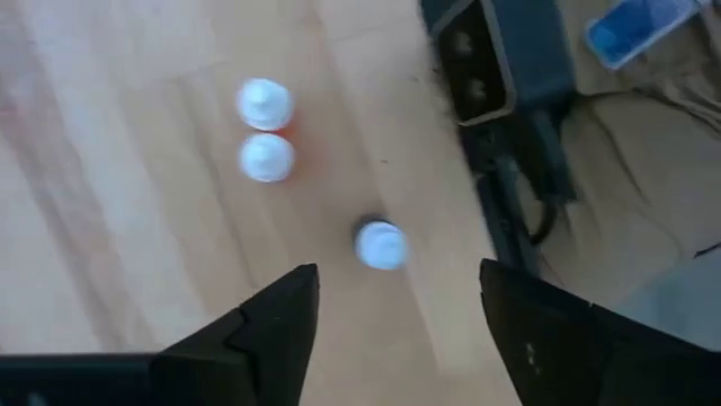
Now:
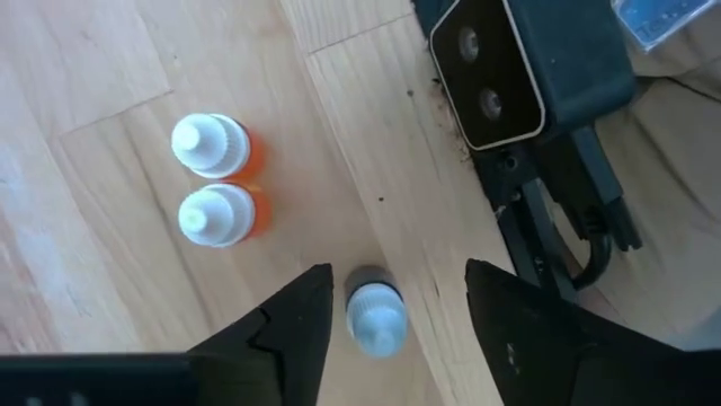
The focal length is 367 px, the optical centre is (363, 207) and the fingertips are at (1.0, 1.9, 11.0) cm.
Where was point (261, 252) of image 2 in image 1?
[287, 196]
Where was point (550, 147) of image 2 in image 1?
[519, 128]
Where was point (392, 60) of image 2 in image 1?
[401, 51]
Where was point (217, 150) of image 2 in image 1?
[275, 107]
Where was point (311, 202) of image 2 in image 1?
[330, 159]
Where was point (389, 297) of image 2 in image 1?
[390, 231]
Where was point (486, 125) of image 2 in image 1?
[470, 105]
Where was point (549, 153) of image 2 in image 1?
[518, 134]
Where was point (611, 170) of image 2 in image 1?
[560, 147]
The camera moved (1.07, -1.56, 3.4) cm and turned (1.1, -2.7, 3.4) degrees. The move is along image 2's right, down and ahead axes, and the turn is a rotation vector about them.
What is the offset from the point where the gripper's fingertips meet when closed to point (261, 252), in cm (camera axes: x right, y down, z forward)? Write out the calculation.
Same point in image 1: (287, 196)
Lens distortion: small
Corrected for the turn = (287, 196) rotated by (-1.1, 2.7, -3.4) degrees = (305, 207)
Disparity in y = 207 − 252 = -45 px
Pixels from centre = 207 − 207 = 0 px
Depth = (focal length × move down − pixels from centre × move ahead) ÷ disparity = (367 × (-1.56) − 0 × 3.4) ÷ (-45) = (-572.52 − 0) ÷ (-45) = -572.52 ÷ (-45) = 12.7 cm
Right of the camera = (x − centre x) × depth ÷ focal length = (261 − 363) × 12.7 ÷ 367 = -3.5 cm
Down from the camera = (y − centre y) × depth ÷ focal length = (252 − 207) × 12.7 ÷ 367 = 1.6 cm
From the fingertips = (right, down, depth) − fingertips = (-3.5, 1.6, 12.7) − (1.0, 1.9, 11.0) = (-4.5, -0.3, 1.7) cm
Between the fingers? no
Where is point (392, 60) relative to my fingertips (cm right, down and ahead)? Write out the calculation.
Same point in image 1: (401, 51)
Lens distortion: small
Corrected for the turn = (401, 51) rotated by (-1.1, 2.7, -3.4) degrees = (409, 56)
Disparity in x = 409 − 392 = 17 px
Pixels from centre = 409 − 363 = 46 px
Depth = (focal length × move right − pixels from centre × move ahead) ÷ disparity = (367 × 1.07 − 46 × 3.4) ÷ 17 = (392.69 − 156.4) ÷ 17 = 236.29 ÷ 17 = 13.9 cm
Right of the camera = (x − centre x) × depth ÷ focal length = (392 − 363) × 13.9 ÷ 367 = 1.1 cm
Down from the camera = (y − centre y) × depth ÷ focal length = (60 − 207) × 13.9 ÷ 367 = -5.6 cm
From the fingertips = (right, down, depth) − fingertips = (1.1, -5.6, 13.9) − (1.0, 1.9, 11.0) = (0.1, -7.5, 2.9) cm
Between the fingers? no
